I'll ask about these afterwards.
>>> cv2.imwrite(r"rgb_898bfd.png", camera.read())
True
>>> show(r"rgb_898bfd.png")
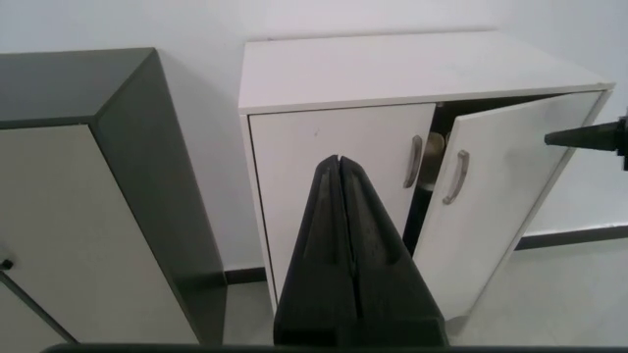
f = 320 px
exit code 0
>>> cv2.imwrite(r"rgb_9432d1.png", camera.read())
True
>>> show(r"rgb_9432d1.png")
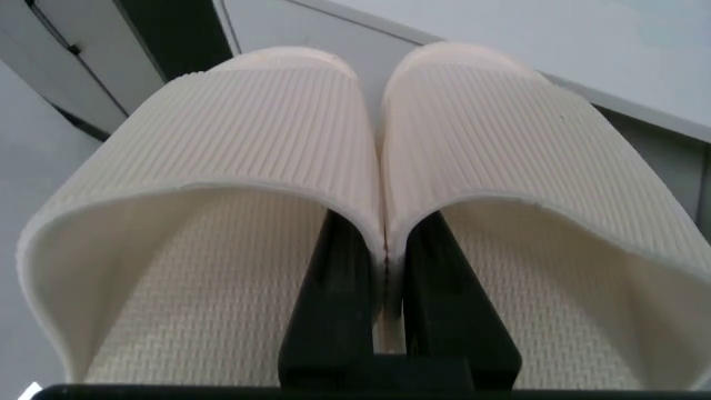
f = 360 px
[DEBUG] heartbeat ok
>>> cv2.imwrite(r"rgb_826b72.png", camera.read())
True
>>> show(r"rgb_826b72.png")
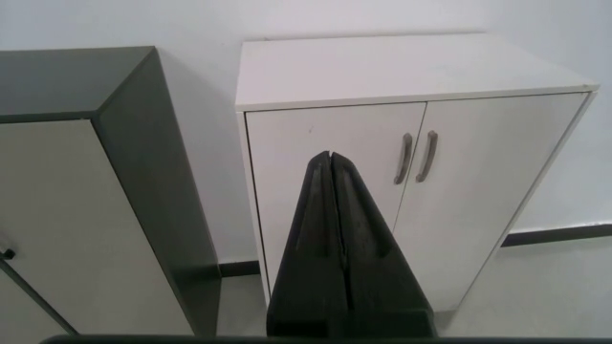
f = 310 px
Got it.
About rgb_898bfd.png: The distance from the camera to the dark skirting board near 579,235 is 1.10 meters.
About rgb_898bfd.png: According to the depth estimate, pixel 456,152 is 0.44 meters from the camera.
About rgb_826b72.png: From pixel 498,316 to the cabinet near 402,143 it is 0.78 meters.
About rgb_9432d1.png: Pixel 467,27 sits 0.32 meters from the camera.
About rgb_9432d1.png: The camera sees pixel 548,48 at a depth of 0.31 meters.
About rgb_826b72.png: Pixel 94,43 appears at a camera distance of 0.56 meters.
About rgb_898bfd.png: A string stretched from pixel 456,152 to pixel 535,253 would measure 0.89 meters.
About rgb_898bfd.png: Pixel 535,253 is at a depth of 1.07 meters.
